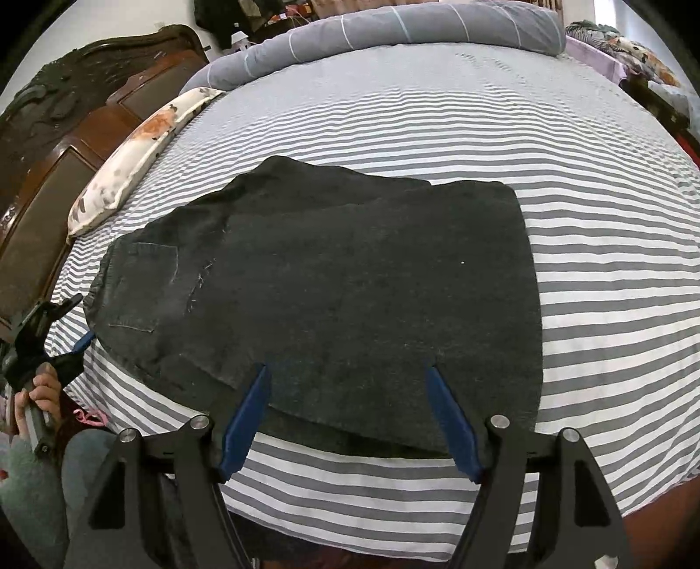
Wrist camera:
[INFO] nearer of pixel [243, 340] and pixel [262, 100]: pixel [243, 340]
[INFO] distance camera to pixel [238, 372]: 19.4 cm
[INFO] more distant: pixel [363, 201] or pixel [415, 274]: pixel [363, 201]
